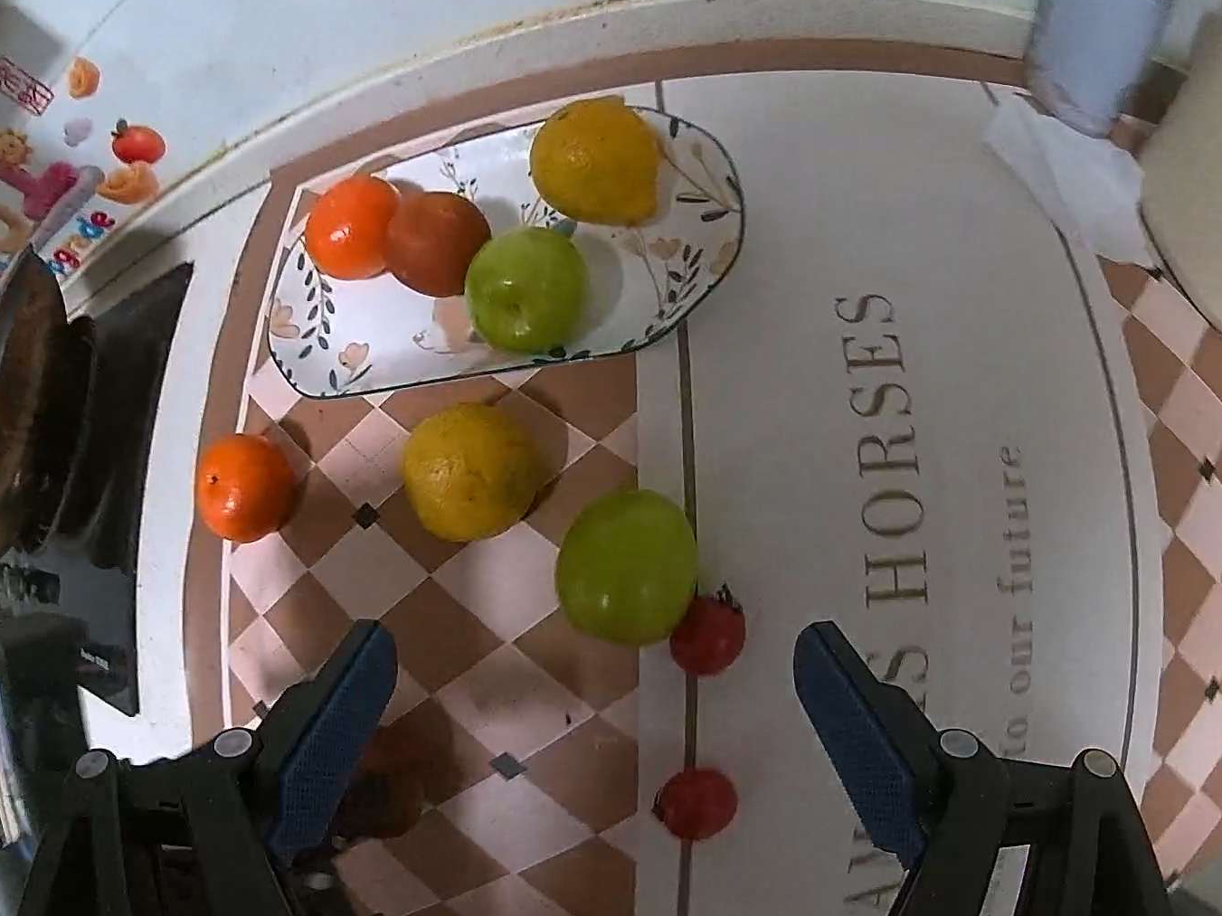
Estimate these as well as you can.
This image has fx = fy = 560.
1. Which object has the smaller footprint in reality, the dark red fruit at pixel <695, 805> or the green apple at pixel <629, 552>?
dark red fruit
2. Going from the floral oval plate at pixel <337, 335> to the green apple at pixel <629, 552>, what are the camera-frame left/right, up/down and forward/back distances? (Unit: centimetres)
16.4 right / 10.9 down / 10.9 back
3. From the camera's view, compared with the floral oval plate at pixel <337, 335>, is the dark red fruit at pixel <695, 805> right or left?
right
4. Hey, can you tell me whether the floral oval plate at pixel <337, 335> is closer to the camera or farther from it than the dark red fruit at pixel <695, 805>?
farther
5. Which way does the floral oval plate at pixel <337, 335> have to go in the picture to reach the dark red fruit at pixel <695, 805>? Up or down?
down
